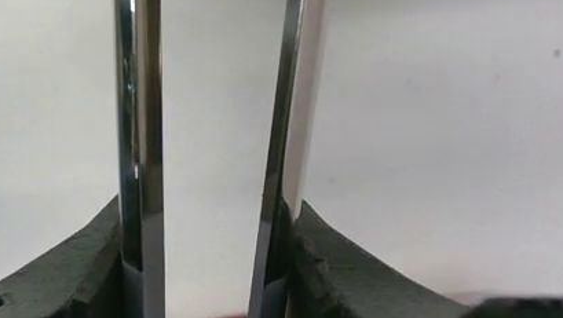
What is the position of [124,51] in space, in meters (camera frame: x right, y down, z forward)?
(-0.023, -0.016, 0.085)

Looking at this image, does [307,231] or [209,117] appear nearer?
[307,231]

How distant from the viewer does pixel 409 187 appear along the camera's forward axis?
26.8 centimetres

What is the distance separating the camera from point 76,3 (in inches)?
7.17

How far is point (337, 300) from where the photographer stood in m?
0.08

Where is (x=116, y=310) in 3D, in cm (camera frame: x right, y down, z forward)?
(-2.6, 2.3, 9.1)

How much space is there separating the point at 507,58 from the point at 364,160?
0.218 ft

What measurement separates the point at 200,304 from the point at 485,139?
6.33 inches

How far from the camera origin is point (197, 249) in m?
0.28

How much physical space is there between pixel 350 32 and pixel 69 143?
0.11 metres

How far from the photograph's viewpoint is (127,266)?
0.10 m

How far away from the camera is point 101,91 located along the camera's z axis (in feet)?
0.68

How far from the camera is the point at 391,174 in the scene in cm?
26.0

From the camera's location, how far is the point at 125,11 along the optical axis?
8.2cm

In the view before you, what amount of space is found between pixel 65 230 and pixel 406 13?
16.9 cm

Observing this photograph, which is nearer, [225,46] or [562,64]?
[225,46]

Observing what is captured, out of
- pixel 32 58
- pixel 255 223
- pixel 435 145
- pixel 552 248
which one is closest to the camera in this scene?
pixel 32 58

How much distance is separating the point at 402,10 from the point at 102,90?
0.354 feet

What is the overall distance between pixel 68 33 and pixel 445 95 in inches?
5.53

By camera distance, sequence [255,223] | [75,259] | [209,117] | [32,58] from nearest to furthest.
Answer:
[75,259] < [32,58] < [209,117] < [255,223]

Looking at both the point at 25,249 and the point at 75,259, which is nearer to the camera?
the point at 75,259

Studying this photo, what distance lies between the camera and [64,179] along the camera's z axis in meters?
0.24

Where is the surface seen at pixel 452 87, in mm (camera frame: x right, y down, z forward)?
(63, -27, 230)
